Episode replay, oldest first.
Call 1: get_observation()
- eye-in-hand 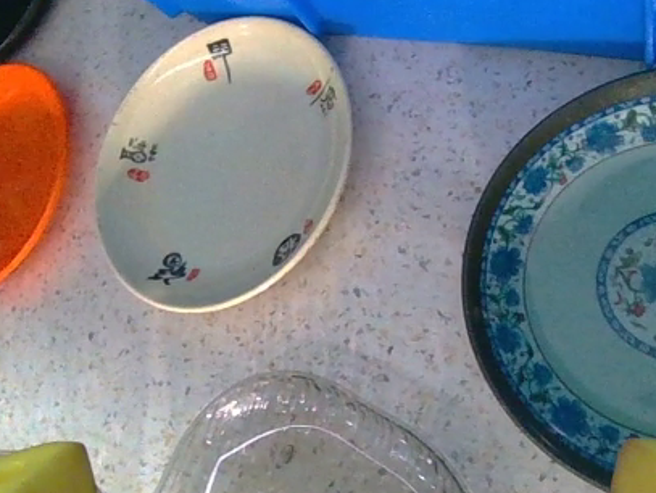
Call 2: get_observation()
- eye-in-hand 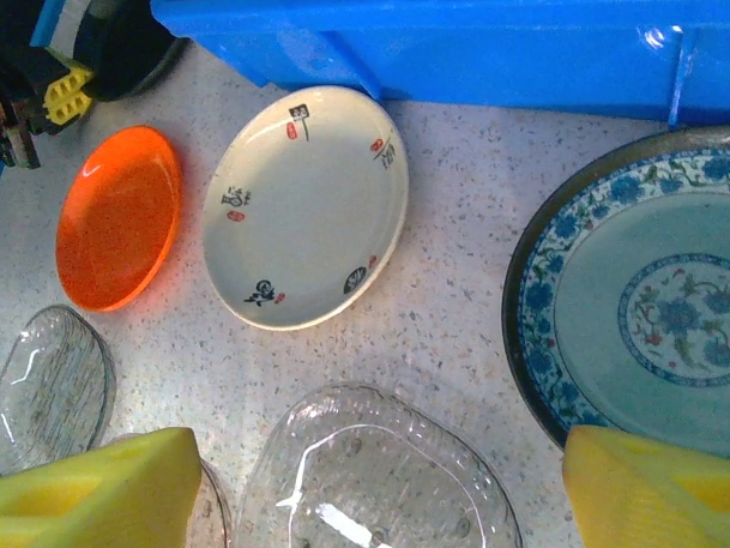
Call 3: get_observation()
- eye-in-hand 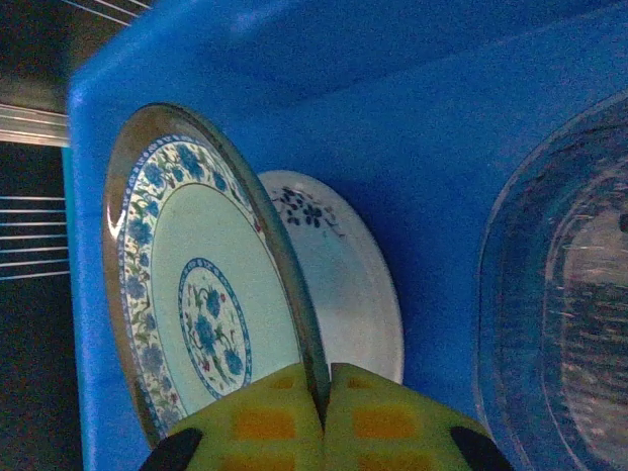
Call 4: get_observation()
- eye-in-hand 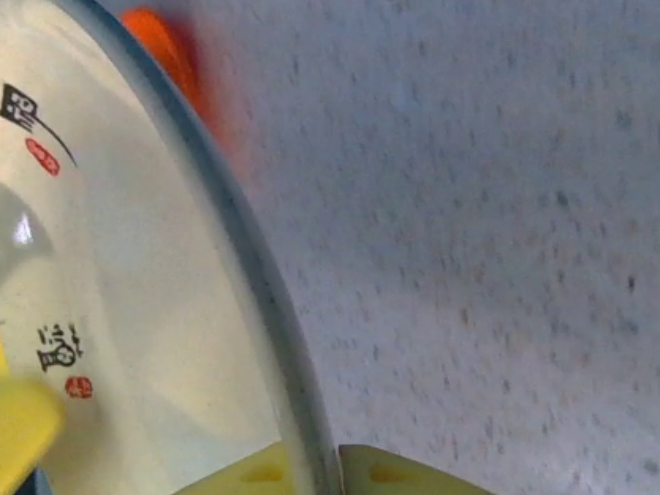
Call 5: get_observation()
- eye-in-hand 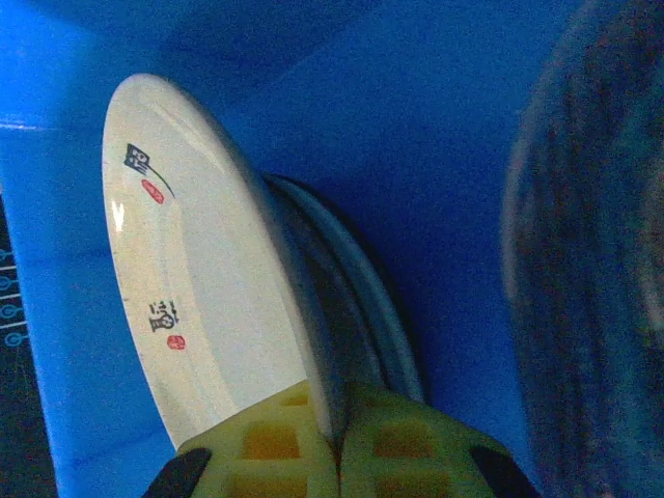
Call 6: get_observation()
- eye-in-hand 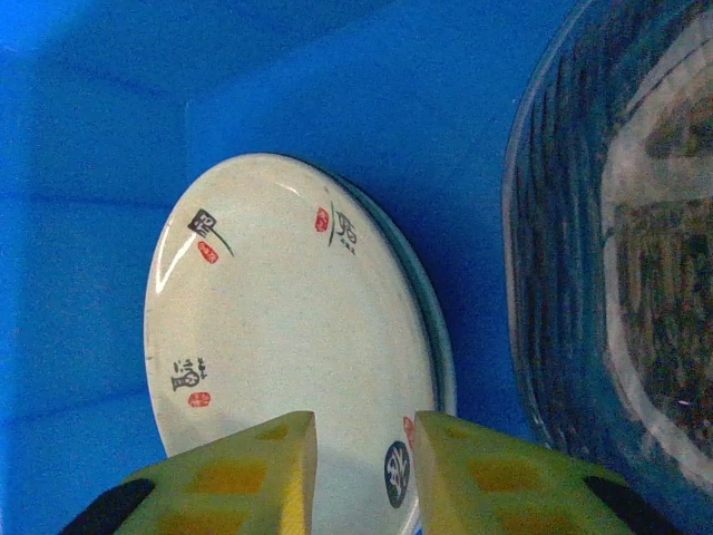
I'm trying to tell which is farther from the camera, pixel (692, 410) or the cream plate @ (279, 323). the cream plate @ (279, 323)
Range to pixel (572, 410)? 105mm
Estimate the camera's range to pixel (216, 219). 176mm
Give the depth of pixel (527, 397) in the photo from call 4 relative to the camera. 188mm
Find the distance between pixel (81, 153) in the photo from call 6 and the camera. 196mm
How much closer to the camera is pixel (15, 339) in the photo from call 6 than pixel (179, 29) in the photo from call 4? 164mm
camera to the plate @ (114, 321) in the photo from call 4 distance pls 151mm
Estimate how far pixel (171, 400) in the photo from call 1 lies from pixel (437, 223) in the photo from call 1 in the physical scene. 152mm
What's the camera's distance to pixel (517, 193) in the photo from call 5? 100mm
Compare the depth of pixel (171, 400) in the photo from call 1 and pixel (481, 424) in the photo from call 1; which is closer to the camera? pixel (481, 424) in the photo from call 1
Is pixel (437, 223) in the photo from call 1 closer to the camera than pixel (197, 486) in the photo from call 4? no
